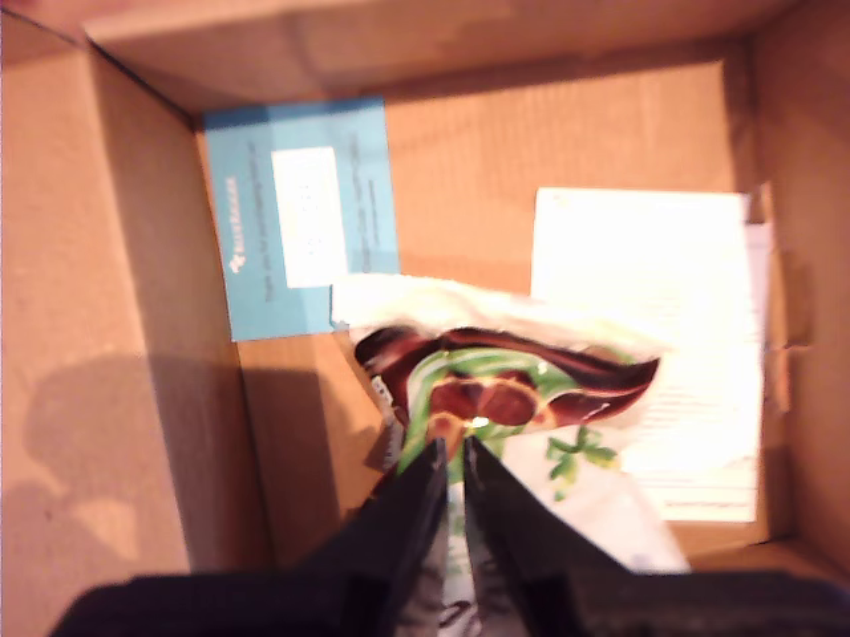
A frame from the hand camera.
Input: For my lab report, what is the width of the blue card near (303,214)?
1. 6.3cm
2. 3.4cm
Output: 1
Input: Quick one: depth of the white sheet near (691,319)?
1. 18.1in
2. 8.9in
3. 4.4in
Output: 2
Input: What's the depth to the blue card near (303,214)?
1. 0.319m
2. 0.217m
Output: 2
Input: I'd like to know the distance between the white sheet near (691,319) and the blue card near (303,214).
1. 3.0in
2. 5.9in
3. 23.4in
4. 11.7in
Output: 2
